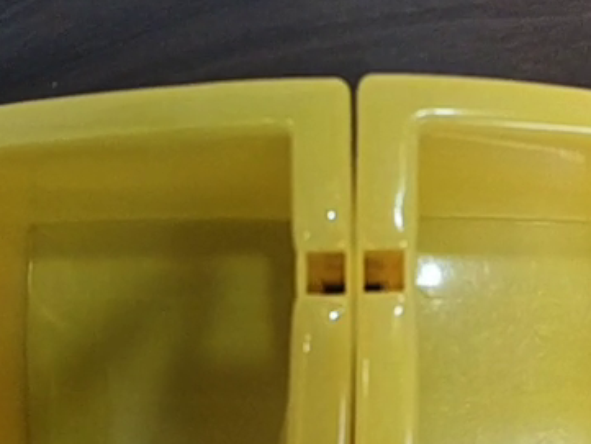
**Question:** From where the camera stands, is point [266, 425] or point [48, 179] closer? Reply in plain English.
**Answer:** Of point [48, 179] and point [266, 425], the one nearer the lens is point [48, 179].

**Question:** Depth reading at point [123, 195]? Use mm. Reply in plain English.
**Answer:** Point [123, 195] is at a depth of 139 millimeters.

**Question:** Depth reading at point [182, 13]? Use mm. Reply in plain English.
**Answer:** From the viewpoint of this photo, point [182, 13] is 190 millimeters away.

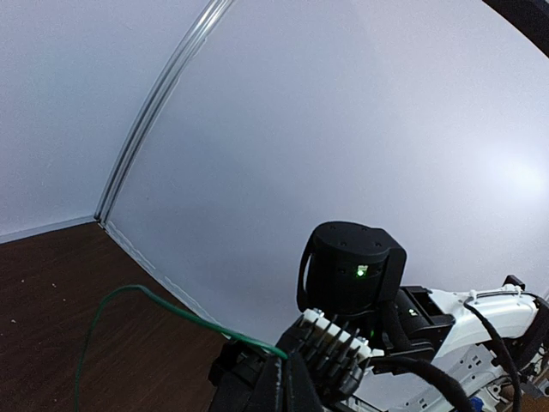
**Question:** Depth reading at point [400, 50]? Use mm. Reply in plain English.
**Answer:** Point [400, 50] is at a depth of 480 millimeters.

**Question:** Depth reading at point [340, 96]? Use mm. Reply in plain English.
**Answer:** From the viewpoint of this photo, point [340, 96] is 519 millimeters away.

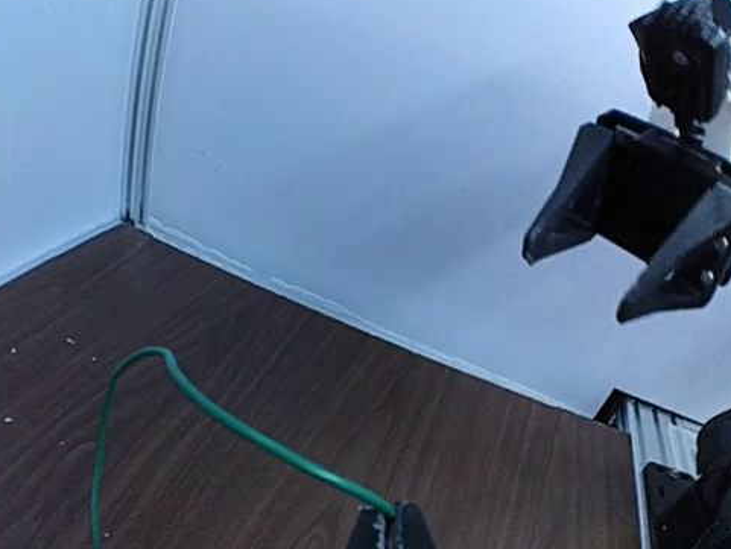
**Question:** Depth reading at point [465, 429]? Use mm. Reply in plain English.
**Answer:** Point [465, 429] is at a depth of 481 millimeters.

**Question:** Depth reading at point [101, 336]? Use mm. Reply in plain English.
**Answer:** From the viewpoint of this photo, point [101, 336] is 458 millimeters away.

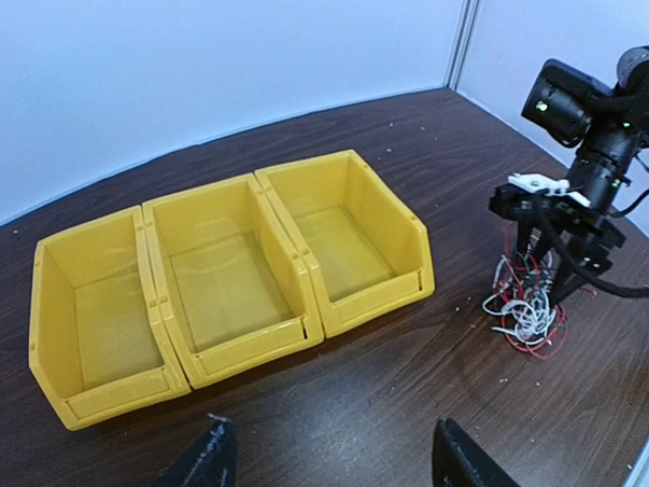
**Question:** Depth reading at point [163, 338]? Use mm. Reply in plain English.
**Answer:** Point [163, 338] is at a depth of 248 millimeters.

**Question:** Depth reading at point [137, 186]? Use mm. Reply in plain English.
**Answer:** From the viewpoint of this photo, point [137, 186] is 467 millimeters away.

